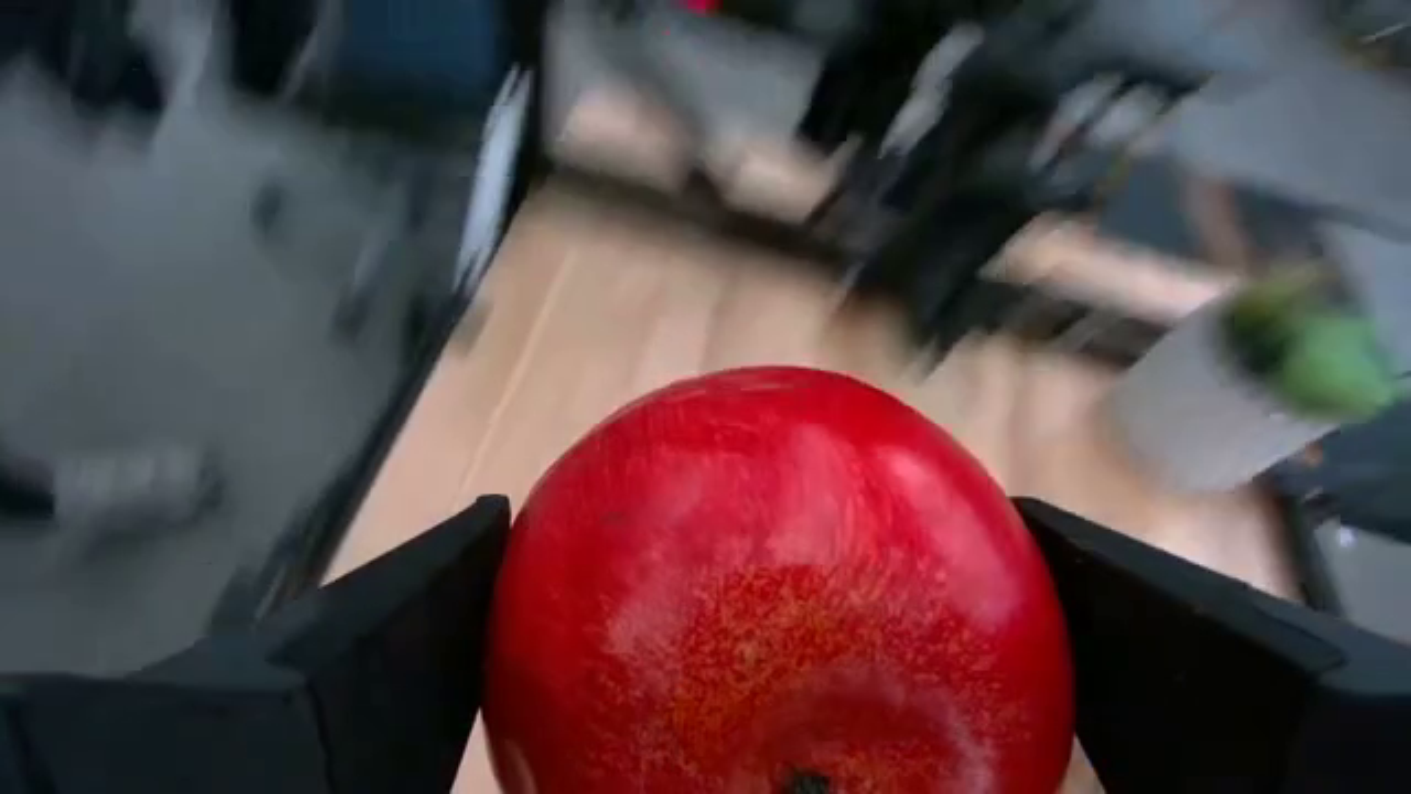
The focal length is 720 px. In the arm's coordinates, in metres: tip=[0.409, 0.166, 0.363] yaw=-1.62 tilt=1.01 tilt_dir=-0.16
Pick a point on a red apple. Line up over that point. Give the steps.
Red apple: at (777, 585)
Spot straight below the gripper: (769, 522)
Error right in the picture ≈ -0.007 m
Error up in the picture ≈ -0.021 m
Picture right, in the arm's axes = (cos(yaw), sin(yaw)) = (cos(-1.62), sin(-1.62)) = (-0.049, -0.999)
Picture up, in the arm's axes = (-sin(yaw), cos(yaw)) = (0.999, -0.049)
Move = error right · picture right + error up · picture up = -0.007 · (-0.049, -0.999) + (-0.021) · (0.999, -0.049) = (-0.021, 0.008) m
Target = tip + move = (0.409, 0.166) + (-0.021, 0.008) = (0.388, 0.174) m
Distance to move = √((-0.021)² + 0.008²) = 0.022 m
Lined up before moving (within 0.02 m)? 0.022 ≥ 0.02, so no
